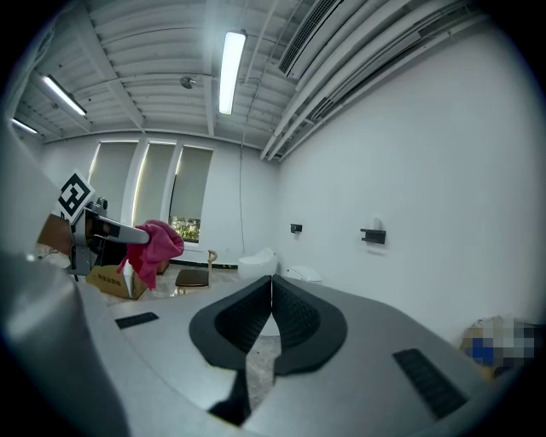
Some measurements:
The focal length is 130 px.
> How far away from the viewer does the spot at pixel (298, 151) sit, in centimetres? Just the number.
207.1
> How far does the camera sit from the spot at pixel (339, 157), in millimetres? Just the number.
1217
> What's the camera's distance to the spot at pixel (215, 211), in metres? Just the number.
2.419
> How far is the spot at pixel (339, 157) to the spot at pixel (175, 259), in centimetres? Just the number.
315.5
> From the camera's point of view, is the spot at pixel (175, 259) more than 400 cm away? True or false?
false
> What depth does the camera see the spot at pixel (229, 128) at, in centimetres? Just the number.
222.0
